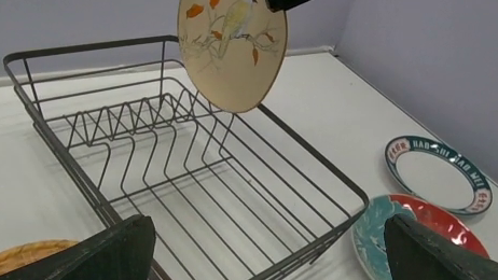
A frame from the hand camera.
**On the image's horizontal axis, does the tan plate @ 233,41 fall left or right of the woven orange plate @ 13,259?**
Right.

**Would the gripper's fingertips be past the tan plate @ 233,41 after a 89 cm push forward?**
Yep.

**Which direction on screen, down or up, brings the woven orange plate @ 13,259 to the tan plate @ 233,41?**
Up.

